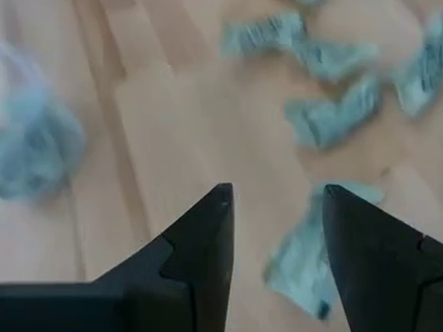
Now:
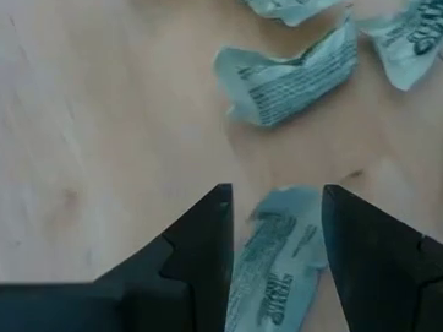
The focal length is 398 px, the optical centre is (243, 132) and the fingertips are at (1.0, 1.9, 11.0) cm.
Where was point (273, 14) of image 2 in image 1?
[321, 74]
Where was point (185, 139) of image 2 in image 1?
[270, 160]
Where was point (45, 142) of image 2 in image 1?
[188, 166]
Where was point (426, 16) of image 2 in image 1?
[428, 62]
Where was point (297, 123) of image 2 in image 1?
[342, 143]
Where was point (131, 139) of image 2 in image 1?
[237, 162]
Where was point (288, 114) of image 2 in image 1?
[333, 138]
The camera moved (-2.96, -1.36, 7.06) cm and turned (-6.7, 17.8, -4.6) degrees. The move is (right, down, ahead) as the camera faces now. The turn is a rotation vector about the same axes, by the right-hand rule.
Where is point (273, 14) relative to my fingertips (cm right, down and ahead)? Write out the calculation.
Match in image 1: (321, 74)
Lens distortion: small
Without the rotation = (321, 74) rotated by (6.7, -17.8, 4.6) degrees = (203, 28)
Disparity in x = 203 - 273 = -70 px
Pixels from centre = 203 - 243 = -40 px
Depth = (focal length * move right - pixels from centre * move ahead) / disparity = (398 * (-2.96) - (-40) * 7.06) / (-70) = (-1178.08 - (-282.4)) / (-70) = -895.68 / (-70) = 12.8 cm
Right of the camera = (x - centre x) * depth / focal length = (273 - 243) * 12.8 / 398 = 1.0 cm
Down from the camera = (y - centre y) * depth / focal length = (14 - 132) * 12.8 / 398 = -3.8 cm
Offset = (right, down, depth) - fingertips = (1.0, -3.8, 12.8) - (1.0, 1.9, 11.0) = (0.0, -5.7, 1.8) cm
If I closed now, would that point be between the fingertips? no
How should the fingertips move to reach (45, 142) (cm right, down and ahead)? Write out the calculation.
Match in image 1: (188, 166)
Lens distortion: small
Without the rotation = (188, 166) rotated by (6.7, -17.8, 4.6) degrees = (51, 110)
Disparity in y = 110 - 142 = -32 px
Pixels from centre = 110 - 132 = -22 px
Depth = (focal length * move down - pixels from centre * move ahead) / disparity = (398 * (-1.36) - (-22) * 7.06) / (-32) = (-541.28 - (-155.32)) / (-32) = -385.96 / (-32) = 12.1 cm
Right of the camera = (x - centre x) * depth / focal length = (45 - 243) * 12.1 / 398 = -6.0 cm
Down from the camera = (y - centre y) * depth / focal length = (142 - 132) * 12.1 / 398 = 0.3 cm
Offset = (right, down, depth) - fingertips = (-6.0, 0.3, 12.1) - (1.0, 1.9, 11.0) = (-7.0, -1.6, 1.1) cm
If I closed now, would that point be between the fingertips? no
